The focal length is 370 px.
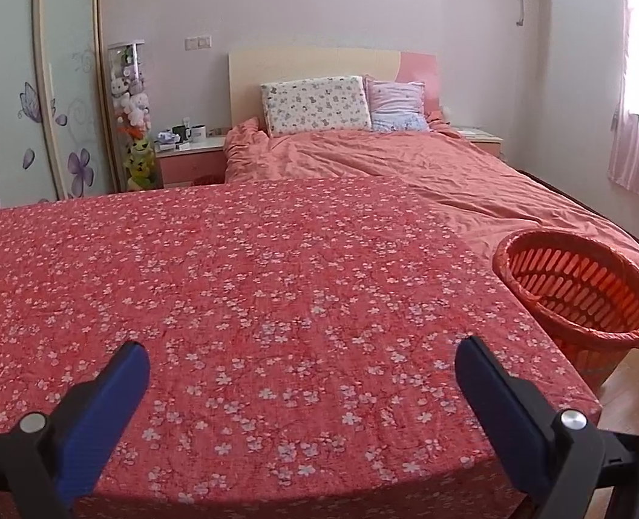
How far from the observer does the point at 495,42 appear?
233.2 centimetres

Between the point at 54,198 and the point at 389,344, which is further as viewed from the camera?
the point at 54,198

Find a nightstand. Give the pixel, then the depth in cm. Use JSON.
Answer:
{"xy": [192, 156], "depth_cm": 197.1}

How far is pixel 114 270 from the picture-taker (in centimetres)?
40.1

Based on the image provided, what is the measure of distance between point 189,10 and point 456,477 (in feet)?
8.205

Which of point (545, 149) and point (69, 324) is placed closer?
point (69, 324)

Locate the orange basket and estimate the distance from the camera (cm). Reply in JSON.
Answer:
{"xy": [579, 296], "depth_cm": 52.1}

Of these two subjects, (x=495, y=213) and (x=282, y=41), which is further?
(x=282, y=41)

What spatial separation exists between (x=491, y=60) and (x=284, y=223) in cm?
279.7

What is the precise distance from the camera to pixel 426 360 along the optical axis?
29.2 cm

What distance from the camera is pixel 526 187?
1.412m

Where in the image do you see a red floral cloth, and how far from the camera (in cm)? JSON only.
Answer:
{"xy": [210, 308], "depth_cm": 35.1}

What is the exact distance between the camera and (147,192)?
63.5 centimetres

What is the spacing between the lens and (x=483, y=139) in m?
2.332

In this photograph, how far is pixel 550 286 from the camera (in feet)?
1.799

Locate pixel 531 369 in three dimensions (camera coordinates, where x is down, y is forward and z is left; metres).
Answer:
(0.096, 0.273, -0.182)

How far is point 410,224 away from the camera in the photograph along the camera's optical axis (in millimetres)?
515

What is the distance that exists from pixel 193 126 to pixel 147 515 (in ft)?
7.802

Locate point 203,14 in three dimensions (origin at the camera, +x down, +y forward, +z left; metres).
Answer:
(-1.514, 1.866, 0.706)

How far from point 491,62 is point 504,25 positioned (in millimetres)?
370
